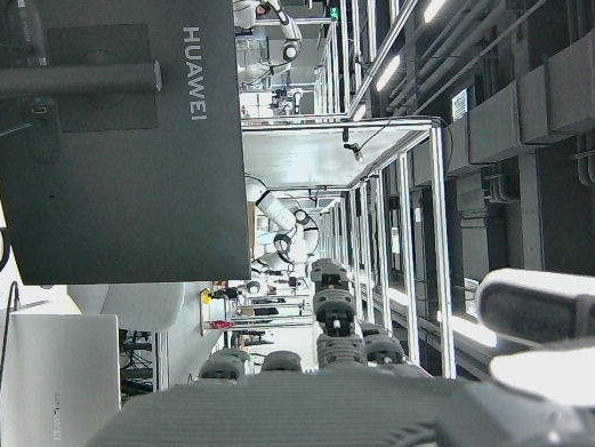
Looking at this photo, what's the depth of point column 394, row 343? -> about 18.6 centimeters
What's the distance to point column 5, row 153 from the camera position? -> about 66.8 centimeters
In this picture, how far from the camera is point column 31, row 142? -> about 65.9 centimeters
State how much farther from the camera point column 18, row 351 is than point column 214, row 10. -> about 17.3 centimeters
